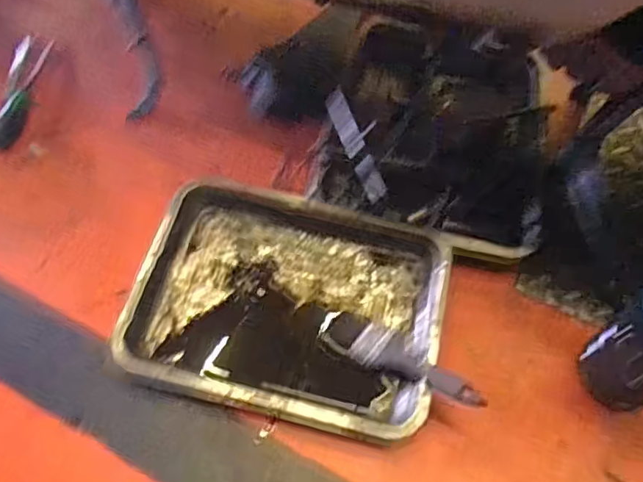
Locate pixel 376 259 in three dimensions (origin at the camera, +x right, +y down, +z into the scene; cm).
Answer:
(7.0, 2.4, 69.6)

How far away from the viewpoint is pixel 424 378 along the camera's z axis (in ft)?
1.911

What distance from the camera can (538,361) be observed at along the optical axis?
2.120 ft

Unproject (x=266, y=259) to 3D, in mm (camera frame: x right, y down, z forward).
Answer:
(-71, 24, 702)

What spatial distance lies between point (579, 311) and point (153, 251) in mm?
523

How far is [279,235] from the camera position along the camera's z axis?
0.713 metres

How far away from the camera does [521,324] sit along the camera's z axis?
2.192ft

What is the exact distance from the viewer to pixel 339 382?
2.122ft

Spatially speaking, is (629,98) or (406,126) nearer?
(629,98)

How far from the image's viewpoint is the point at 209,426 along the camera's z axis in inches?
23.05

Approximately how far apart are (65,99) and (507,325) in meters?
0.721

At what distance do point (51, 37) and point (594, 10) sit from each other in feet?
2.786

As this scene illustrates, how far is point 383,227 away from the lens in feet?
2.266

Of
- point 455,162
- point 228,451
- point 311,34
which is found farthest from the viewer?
point 311,34

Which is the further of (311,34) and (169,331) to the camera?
(311,34)

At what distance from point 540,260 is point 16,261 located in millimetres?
664

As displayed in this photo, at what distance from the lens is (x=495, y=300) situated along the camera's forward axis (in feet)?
2.216

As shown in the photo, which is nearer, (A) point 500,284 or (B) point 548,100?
(A) point 500,284

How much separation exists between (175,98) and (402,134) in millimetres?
354

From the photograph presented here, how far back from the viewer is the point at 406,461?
1.887 feet

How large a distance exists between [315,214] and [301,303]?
0.363 feet

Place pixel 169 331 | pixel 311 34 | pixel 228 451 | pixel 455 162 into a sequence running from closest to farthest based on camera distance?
pixel 228 451
pixel 169 331
pixel 455 162
pixel 311 34

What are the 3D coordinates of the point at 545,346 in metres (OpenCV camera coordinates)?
(0.267, 0.126, 0.656)
